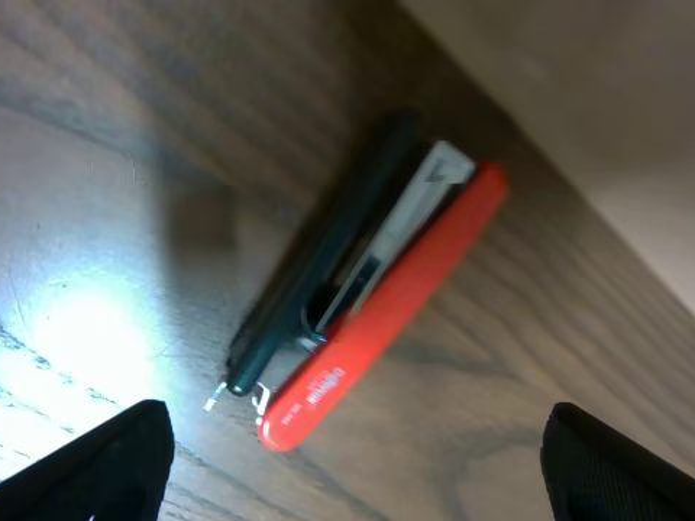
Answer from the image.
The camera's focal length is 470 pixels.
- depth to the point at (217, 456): 0.16 m
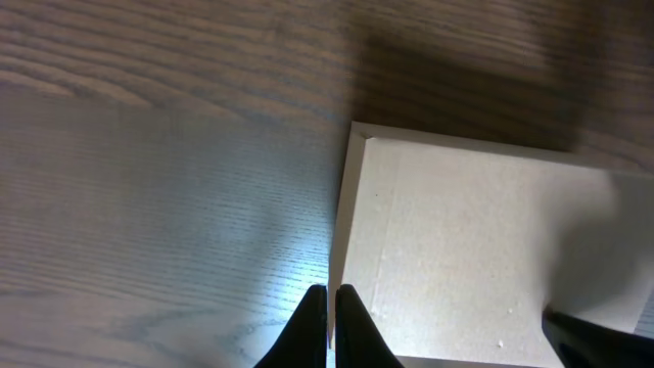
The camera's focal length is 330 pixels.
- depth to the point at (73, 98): 0.26 m
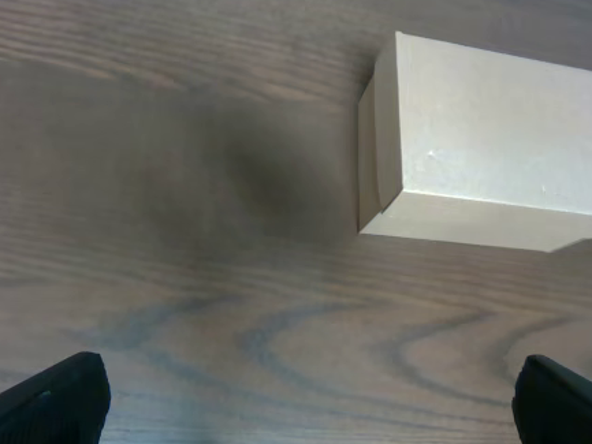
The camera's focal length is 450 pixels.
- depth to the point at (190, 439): 0.31 m
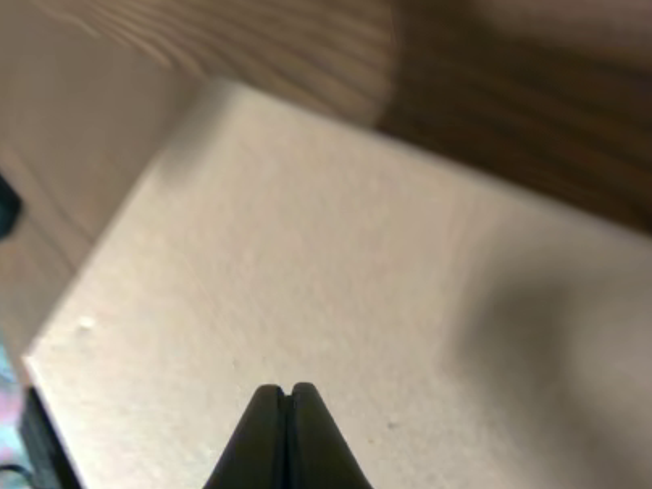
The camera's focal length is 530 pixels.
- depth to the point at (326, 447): 0.07 m
